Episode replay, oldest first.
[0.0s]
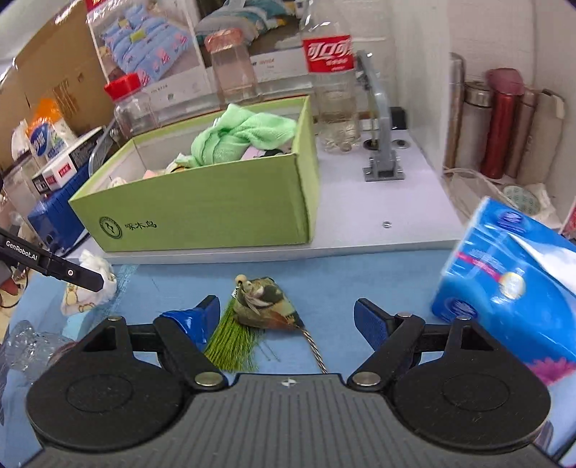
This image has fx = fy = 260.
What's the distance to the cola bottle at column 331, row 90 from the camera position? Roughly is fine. 29 centimetres
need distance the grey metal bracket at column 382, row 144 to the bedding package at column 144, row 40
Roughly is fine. 44 centimetres
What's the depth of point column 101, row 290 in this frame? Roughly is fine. 21 centimetres
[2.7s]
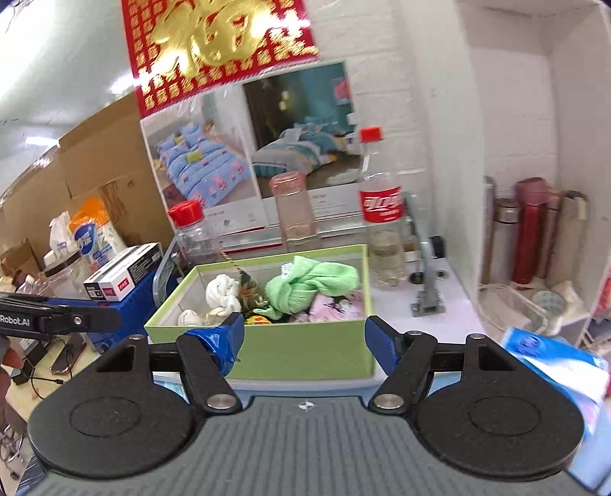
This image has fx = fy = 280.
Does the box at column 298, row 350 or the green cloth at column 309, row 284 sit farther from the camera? the green cloth
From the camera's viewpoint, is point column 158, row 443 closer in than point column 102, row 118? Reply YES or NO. YES
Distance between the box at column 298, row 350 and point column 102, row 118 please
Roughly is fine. 64 centimetres
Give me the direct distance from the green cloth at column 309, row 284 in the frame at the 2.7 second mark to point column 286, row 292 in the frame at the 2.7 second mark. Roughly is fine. 3 centimetres
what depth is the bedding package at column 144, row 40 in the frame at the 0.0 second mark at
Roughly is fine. 33 centimetres
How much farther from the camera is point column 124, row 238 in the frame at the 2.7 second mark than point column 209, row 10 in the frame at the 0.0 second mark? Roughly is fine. 30 centimetres
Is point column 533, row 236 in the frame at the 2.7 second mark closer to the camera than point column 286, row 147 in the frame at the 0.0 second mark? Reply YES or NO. NO
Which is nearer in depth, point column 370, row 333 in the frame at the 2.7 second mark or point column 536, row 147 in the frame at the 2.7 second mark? point column 370, row 333 in the frame at the 2.7 second mark
